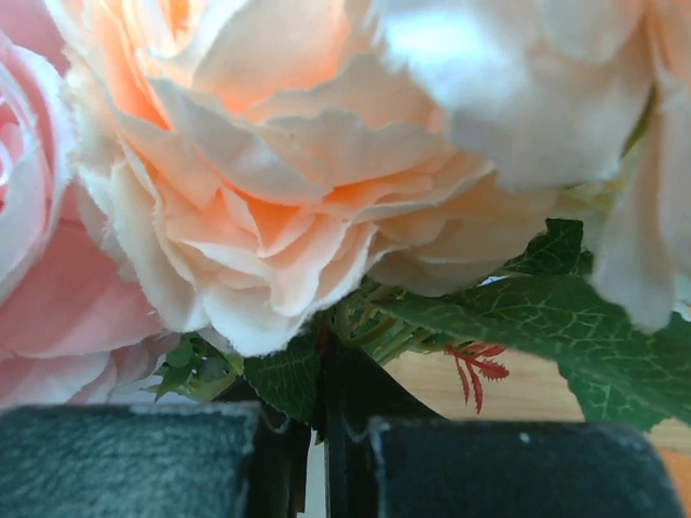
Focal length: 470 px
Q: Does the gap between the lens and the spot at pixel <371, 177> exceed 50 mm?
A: yes
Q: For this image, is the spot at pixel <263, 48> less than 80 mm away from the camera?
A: yes
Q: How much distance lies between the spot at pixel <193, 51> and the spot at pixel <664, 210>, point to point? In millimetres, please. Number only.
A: 68
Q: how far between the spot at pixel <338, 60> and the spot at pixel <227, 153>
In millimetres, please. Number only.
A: 20
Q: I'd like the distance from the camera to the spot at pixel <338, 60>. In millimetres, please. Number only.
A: 61
